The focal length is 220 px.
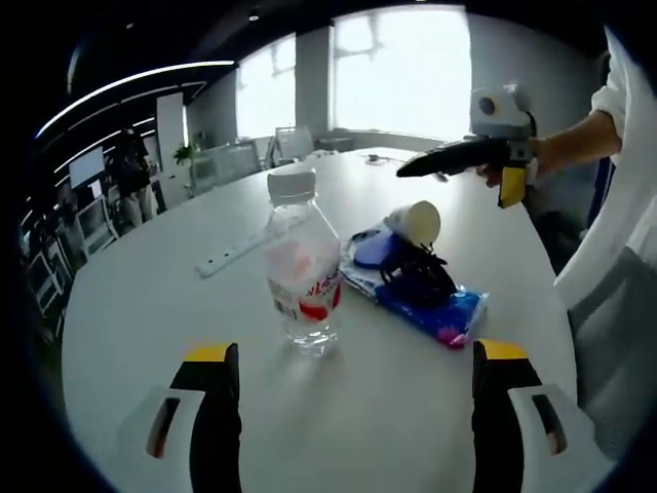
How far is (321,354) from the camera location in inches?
8.21

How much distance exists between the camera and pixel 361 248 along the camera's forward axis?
35.9cm

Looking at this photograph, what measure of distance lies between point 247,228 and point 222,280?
0.182 m

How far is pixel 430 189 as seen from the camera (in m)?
0.702

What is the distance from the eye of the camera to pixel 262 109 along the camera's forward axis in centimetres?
297.0

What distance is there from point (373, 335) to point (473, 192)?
73.9 centimetres

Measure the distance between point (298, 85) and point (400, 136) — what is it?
1.657m

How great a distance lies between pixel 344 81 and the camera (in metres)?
2.164

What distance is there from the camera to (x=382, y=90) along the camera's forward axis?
6.635 feet

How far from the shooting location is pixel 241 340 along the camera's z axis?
0.709ft

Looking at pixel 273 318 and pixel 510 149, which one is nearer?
pixel 510 149

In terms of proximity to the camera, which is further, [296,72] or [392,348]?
[296,72]

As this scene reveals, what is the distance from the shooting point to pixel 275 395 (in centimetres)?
16.5

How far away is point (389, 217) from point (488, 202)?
0.488 m

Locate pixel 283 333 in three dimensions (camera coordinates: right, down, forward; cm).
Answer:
(-7.5, 9.1, 23.0)

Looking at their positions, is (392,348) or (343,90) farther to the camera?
(343,90)

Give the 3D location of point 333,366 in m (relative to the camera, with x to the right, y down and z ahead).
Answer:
(-0.016, 0.113, 0.198)

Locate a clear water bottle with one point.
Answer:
(301, 262)
